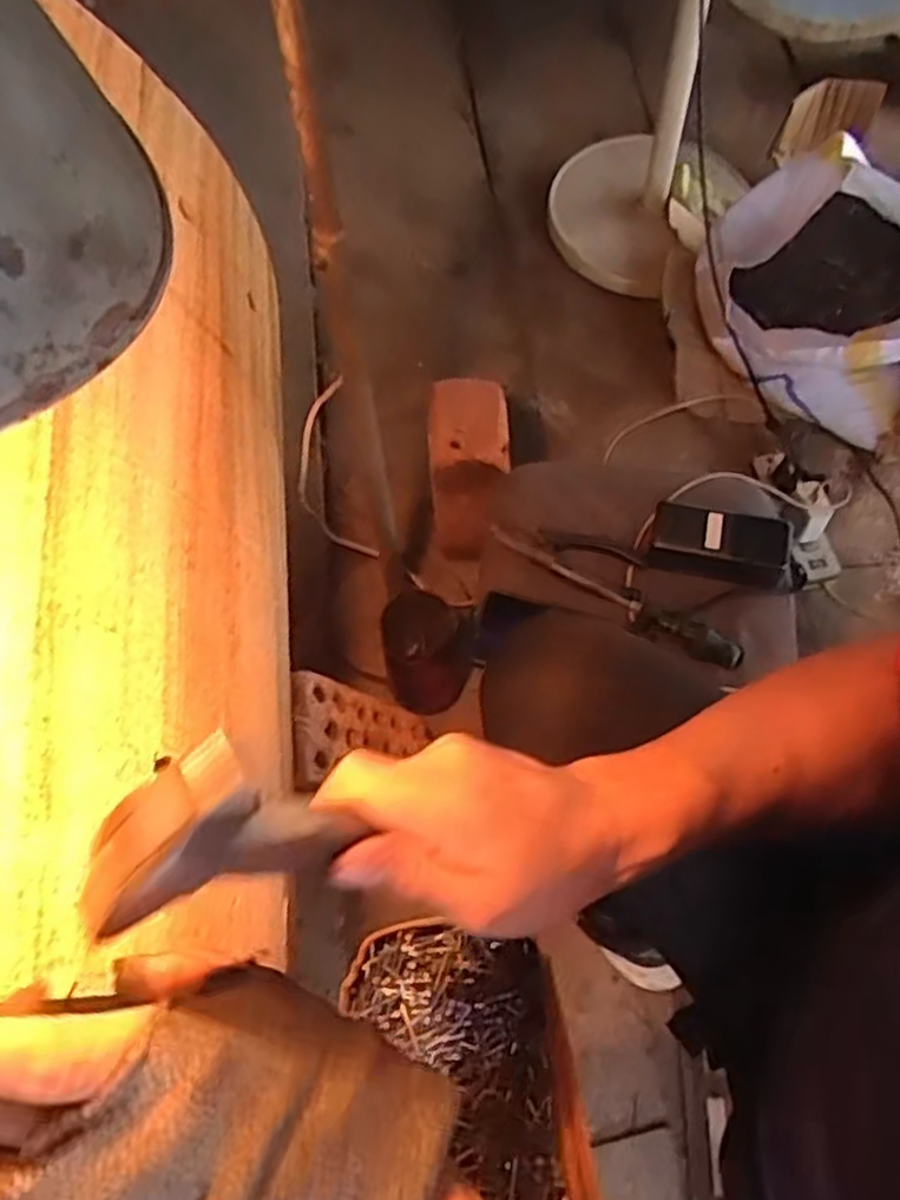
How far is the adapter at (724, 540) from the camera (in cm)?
81.0
